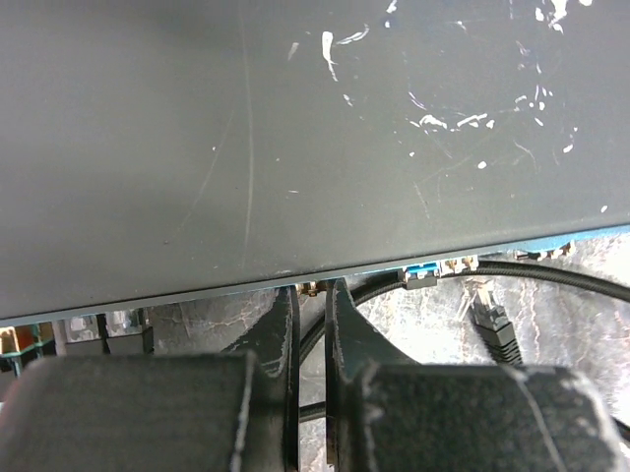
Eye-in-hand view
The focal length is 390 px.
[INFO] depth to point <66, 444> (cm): 3.0
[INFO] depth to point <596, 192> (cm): 13.2
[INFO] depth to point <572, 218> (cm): 13.1
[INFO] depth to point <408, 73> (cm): 12.8
